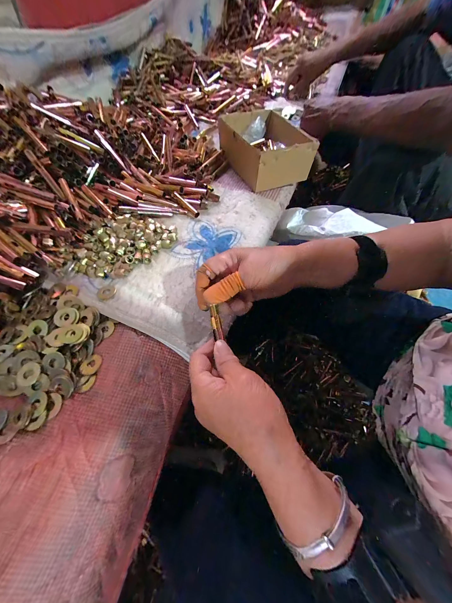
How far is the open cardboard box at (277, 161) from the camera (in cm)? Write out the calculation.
Endpoints: (220, 145), (319, 145)
True size ≈ 21.5 cm
Size in pixels = 319 - 220 = 99 px
Focal length ≈ 220 px
Distance from the camera = focal length × true size / size in pixels = 220 × 21.5 / 99 = 47.8 cm
